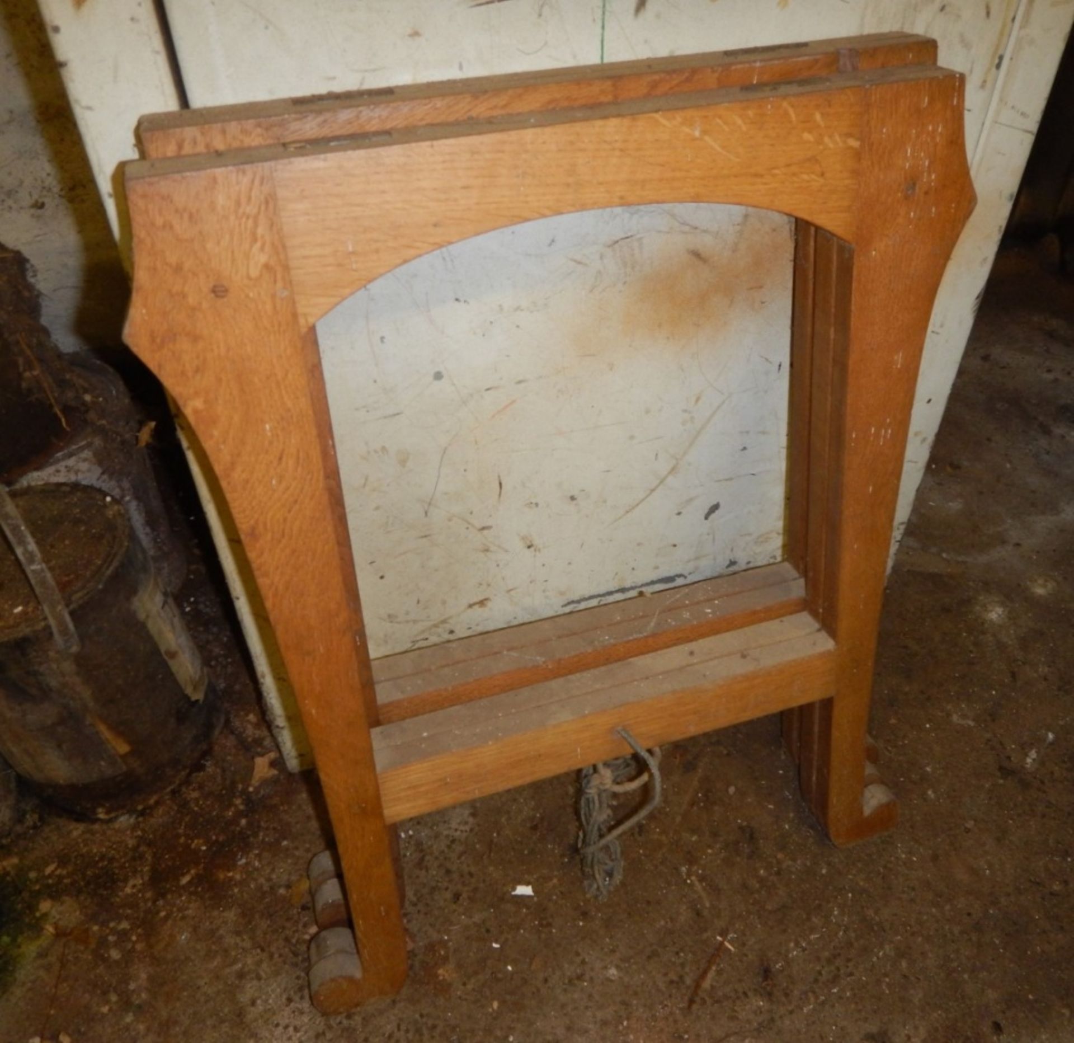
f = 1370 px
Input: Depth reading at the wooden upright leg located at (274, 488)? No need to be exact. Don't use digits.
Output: One hundred ten centimetres.
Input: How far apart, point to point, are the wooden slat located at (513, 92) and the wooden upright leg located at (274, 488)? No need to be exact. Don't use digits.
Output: Thirty-seven centimetres.
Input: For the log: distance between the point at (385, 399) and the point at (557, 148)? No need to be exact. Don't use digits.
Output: Thirty-six centimetres.
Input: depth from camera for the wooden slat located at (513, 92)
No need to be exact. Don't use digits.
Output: One hundred eight centimetres.
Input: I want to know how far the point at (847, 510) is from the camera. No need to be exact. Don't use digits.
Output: One hundred twenty-eight centimetres.
